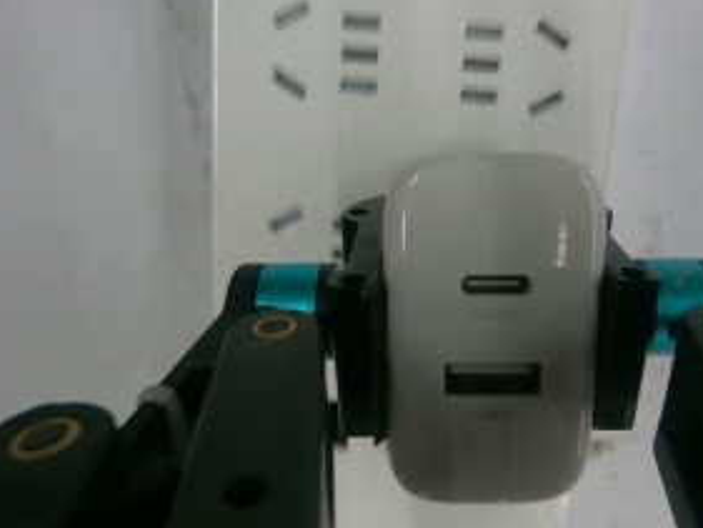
[request] Is the breadth of the white USB wall charger @ (496, 238) smaller than 10 millimetres?
[reply] No.
[request] Can u tell how long the white USB wall charger @ (496, 238) is
Give it in millimeters.
[reply] 43
